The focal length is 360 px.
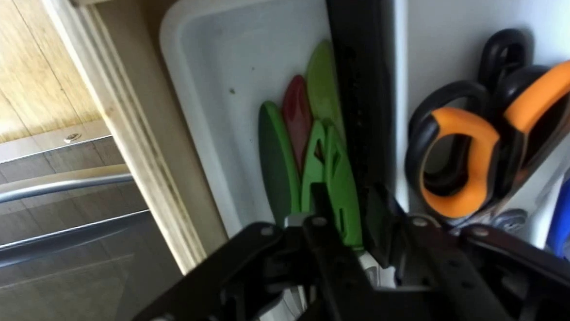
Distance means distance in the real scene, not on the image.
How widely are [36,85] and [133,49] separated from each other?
1.040m

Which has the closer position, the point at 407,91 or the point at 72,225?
the point at 407,91

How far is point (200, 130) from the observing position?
0.160 m

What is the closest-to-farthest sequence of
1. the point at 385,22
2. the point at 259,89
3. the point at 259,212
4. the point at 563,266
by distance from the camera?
the point at 563,266 < the point at 385,22 < the point at 259,89 < the point at 259,212

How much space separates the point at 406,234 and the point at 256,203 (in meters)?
0.125

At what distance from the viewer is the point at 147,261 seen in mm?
476

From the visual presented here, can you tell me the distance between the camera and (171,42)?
0.140m

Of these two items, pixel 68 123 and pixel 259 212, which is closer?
pixel 259 212

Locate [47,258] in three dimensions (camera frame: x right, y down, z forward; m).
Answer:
(-0.349, 0.144, 0.518)

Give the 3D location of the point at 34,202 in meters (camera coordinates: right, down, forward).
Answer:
(-0.427, 0.072, 0.604)

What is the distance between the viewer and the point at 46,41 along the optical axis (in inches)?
35.22

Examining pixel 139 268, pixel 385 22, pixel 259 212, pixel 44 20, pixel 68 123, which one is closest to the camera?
pixel 385 22

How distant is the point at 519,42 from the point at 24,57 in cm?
108.2

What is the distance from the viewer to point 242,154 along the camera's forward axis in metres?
0.212

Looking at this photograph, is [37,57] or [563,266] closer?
[563,266]

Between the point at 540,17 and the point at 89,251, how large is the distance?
567 mm

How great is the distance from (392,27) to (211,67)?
0.088m

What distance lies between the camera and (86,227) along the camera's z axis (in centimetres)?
55.1

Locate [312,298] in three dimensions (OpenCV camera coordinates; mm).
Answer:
(8, 43, 109)

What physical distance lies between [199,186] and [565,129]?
0.535 ft

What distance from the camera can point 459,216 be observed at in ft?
0.656

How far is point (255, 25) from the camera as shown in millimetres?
178

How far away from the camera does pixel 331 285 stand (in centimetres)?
8.7
